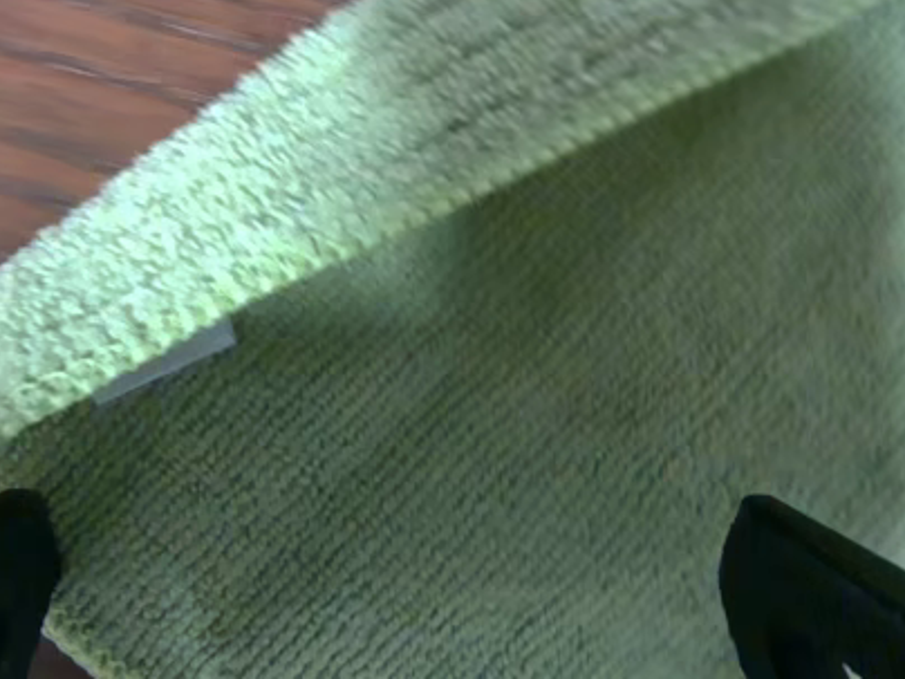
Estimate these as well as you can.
If the green fabric at 762,305 swapped spots with whatever lies at the centre of the frame, would the green fabric at 762,305 head right or left?
left
Which side edge of the image is the green fabric at 762,305 not close to, left or right?
left
If a grasp were aimed at the exact centre of this view, on which side of the gripper would the small white tag at 213,339 be, right or left?
left
